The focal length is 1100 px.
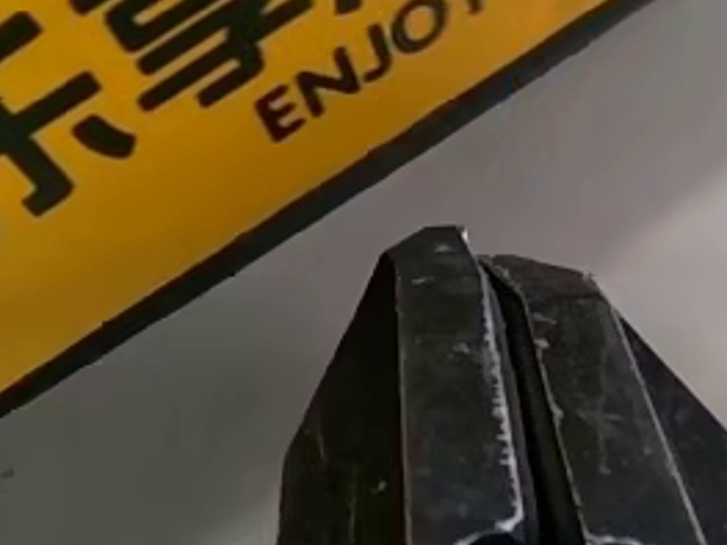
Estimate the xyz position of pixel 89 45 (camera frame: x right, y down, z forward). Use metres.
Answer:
(-0.019, -0.016, 0.075)

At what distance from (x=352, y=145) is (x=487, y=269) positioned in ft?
0.056

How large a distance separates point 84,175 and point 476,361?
33 mm

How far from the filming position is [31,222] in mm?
84

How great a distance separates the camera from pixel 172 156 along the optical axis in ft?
0.280

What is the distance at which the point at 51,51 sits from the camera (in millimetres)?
74

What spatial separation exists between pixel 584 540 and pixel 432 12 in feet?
0.152

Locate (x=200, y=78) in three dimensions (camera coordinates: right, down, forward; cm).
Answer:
(-1.2, -1.4, 8.1)

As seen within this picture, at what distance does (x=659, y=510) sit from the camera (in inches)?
2.55

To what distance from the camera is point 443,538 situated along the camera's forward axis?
6.2cm

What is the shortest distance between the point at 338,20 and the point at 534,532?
4.1cm

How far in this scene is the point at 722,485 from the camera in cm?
6.8

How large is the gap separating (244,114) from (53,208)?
0.016 metres

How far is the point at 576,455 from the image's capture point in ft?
0.224

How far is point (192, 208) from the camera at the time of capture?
0.092 m

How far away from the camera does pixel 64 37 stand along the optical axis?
0.074 meters

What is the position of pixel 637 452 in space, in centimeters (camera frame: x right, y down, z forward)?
(1.7, 1.1, 6.9)
